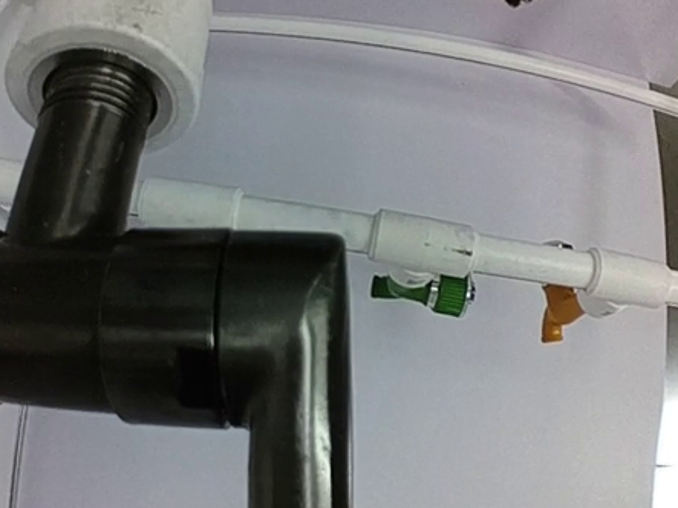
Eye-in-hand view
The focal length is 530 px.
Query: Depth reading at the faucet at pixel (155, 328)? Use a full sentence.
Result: The faucet at pixel (155, 328) sits 58 millimeters from the camera.
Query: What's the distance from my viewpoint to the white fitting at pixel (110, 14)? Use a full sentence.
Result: The white fitting at pixel (110, 14) sits 72 millimeters from the camera.
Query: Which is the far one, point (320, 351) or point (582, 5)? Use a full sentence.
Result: Out of point (320, 351) and point (582, 5), the one further from the camera is point (582, 5).
